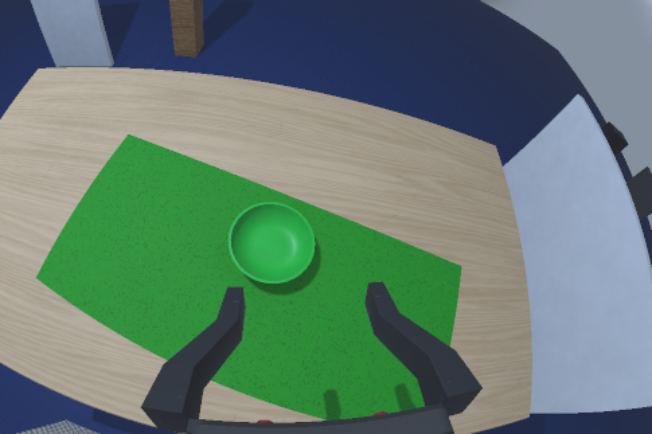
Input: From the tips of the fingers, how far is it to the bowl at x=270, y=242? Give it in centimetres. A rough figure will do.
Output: That's about 21 cm.
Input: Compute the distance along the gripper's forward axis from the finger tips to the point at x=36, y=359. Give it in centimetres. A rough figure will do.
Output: 3 cm or so.
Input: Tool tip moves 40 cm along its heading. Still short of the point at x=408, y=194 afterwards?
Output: no
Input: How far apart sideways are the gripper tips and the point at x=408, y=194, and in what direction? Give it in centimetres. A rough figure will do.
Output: I'd say 17 cm right.
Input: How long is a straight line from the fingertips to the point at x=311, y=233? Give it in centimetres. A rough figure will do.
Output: It's 20 cm.
